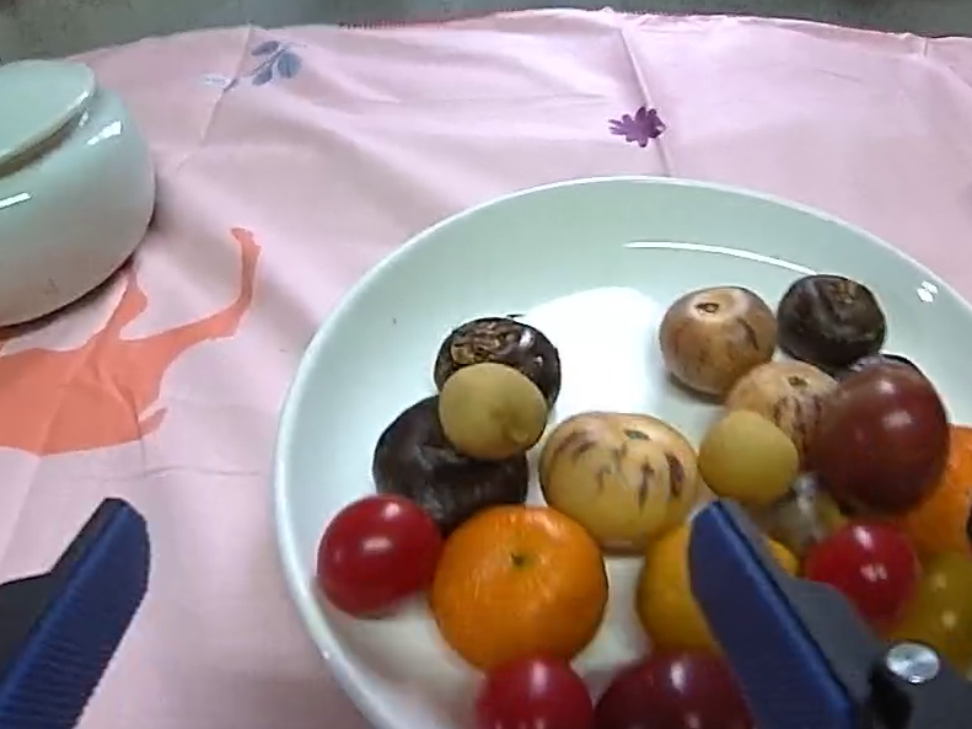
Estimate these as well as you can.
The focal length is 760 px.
(1) Quick check: width of the small yellow-brown round fruit at (493, 413) in millimetres? Number only.
Solution: 27
(2) How far do you reckon the white jar at (16, 192) is from the white oval plate at (589, 258) in millimetres? Number only.
Solution: 231
(3) Of the two, the small yellow-brown round fruit at (493, 413) and the white jar, which is closest to the camera?
Solution: small yellow-brown round fruit
(4) Teleop here, how wide is the red cherry tomato at (377, 547) so I can set the jaws in millimetres? Number only.
Solution: 32
